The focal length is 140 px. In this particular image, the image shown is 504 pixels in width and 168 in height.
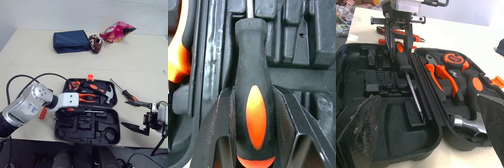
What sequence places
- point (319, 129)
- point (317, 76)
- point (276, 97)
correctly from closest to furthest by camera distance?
point (319, 129), point (276, 97), point (317, 76)

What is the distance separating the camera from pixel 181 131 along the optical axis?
111 millimetres

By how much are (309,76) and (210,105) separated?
0.273 ft

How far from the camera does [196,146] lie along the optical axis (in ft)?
0.177

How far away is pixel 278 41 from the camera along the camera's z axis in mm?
106

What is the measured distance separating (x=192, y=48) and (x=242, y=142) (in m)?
0.071

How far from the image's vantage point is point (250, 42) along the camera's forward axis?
0.094 meters

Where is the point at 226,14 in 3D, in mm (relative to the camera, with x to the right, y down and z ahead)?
(-19, -51, 99)

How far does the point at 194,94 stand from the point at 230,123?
45mm

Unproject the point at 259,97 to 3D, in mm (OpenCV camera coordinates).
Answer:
(4, 8, 80)

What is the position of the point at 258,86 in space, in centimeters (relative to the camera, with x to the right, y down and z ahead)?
(0.4, 0.2, 8.2)

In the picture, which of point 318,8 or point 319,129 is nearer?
point 319,129

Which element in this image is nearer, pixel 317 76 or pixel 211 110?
pixel 211 110

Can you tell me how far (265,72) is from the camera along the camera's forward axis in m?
0.090

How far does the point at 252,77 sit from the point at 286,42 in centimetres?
4.3

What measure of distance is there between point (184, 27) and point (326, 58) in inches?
4.27

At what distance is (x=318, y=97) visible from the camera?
0.105m

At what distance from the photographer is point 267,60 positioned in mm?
104

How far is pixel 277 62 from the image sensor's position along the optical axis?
0.354ft

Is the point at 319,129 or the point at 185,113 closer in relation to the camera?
the point at 319,129

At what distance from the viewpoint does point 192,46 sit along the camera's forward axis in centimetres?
10.4

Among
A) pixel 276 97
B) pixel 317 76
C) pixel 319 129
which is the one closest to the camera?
pixel 319 129
